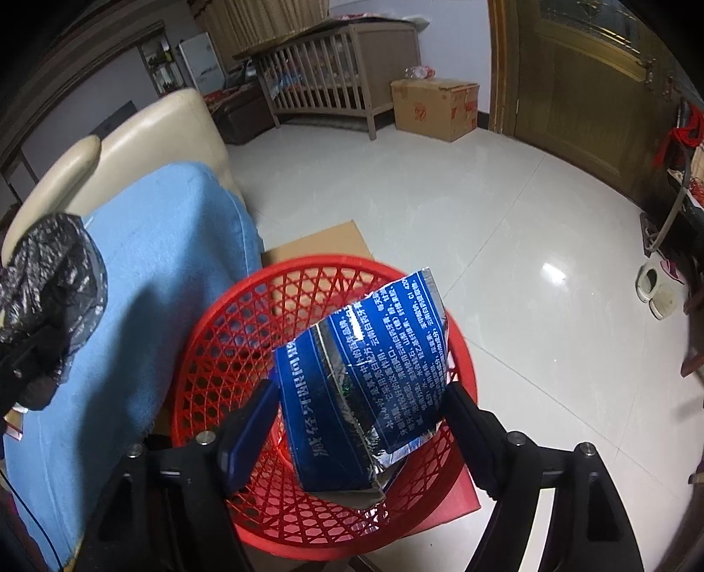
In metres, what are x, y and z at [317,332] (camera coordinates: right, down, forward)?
(-0.015, 0.009, 0.104)

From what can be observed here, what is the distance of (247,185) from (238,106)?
1124mm

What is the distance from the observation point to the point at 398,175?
4.134 feet

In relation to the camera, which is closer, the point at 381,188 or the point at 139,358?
the point at 139,358

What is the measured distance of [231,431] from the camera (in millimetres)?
78

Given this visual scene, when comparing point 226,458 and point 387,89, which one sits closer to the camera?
point 226,458

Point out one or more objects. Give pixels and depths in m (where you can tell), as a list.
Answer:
- red mesh basket [229,352]
- flattened blue toothpaste box [364,387]: 0.096 m

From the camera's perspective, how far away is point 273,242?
3.761 ft

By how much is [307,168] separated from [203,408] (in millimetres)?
1591

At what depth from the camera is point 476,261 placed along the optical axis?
0.90 m

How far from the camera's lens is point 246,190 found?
149.8 centimetres

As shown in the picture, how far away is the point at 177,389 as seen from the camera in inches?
7.31

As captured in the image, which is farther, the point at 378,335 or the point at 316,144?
the point at 316,144

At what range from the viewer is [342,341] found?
0.329 ft

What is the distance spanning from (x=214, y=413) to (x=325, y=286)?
16.9 cm

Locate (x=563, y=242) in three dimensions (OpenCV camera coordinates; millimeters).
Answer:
(883, -285, 878)

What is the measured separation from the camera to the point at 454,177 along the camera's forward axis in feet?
3.90

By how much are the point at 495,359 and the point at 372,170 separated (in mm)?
1143
